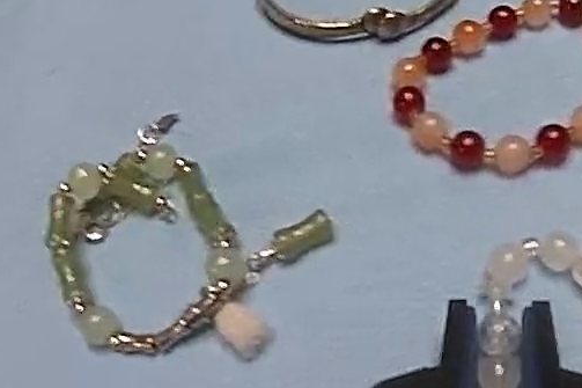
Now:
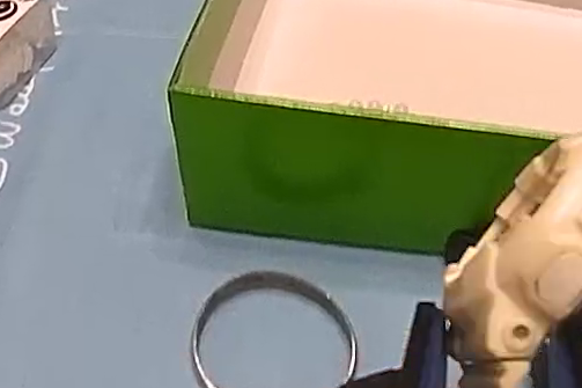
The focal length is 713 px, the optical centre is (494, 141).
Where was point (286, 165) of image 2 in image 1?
out of view
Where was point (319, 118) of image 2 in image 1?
out of view
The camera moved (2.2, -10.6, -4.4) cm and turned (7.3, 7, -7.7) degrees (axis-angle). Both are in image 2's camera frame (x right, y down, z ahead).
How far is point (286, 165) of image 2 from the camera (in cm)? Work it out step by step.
Same point in image 1: out of view, so can't triangulate
Depth by eye ≈ 25.1 cm
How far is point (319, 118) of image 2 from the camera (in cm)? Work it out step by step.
Same point in image 1: out of view, so can't triangulate
Depth by eye ≈ 23.5 cm
